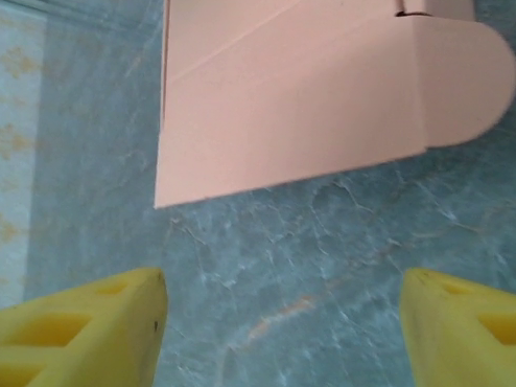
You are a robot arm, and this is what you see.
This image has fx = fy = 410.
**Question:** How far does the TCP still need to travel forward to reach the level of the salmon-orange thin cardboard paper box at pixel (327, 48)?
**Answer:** about 6 cm

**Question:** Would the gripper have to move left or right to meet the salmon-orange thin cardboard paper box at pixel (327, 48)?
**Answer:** right

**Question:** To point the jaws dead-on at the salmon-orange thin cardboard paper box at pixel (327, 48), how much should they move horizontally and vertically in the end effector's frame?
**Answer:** right by 1 cm / up by 4 cm

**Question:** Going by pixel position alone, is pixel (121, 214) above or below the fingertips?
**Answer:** above

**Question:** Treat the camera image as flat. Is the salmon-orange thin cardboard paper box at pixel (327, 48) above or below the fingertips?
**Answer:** above

